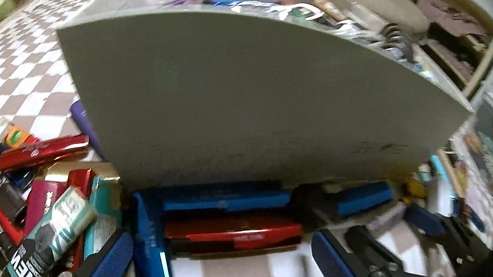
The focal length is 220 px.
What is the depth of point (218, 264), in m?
0.115
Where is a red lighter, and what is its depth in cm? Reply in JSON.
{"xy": [258, 230], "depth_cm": 11.5}
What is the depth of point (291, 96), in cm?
8.4
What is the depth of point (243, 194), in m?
0.131
